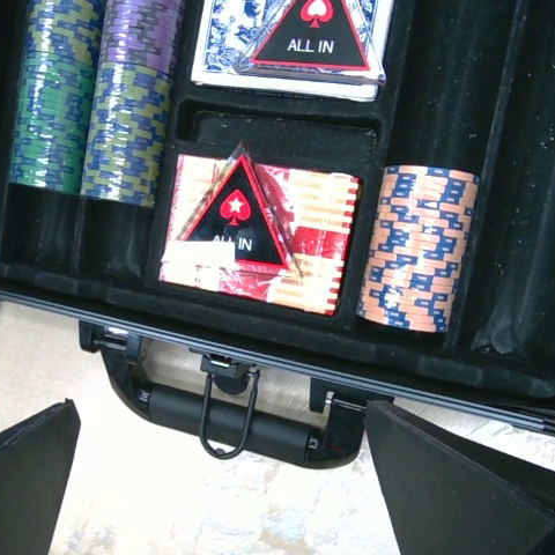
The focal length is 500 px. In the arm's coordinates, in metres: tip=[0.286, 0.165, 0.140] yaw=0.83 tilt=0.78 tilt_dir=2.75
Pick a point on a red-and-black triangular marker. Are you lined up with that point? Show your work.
Red-and-black triangular marker: pixel (232, 220)
Spot straight below the gripper: (279, 363)
Offset right in the picture ≈ -0.025 m
Offset up in the picture ≈ 0.065 m
Picture right, in the arm's axes = (cos(yaw), sin(yaw)) = (cos(0.83), sin(0.83)) = (0.675, 0.738)
Picture up, in the arm's axes = (-sin(yaw), cos(yaw)) = (-0.738, 0.675)
Move = offset right · picture right + offset up · picture up = -0.025 · (0.675, 0.738) + 0.065 · (-0.738, 0.675) = (-0.065, 0.025) m
Target = tip + move = (0.286, 0.165) + (-0.065, 0.025) = (0.221, 0.190) m
Length of the move = √((-0.065)² + 0.025²) = 0.070 m
Lined up (within 0.02 m)? 0.070 ≥ 0.02, so no
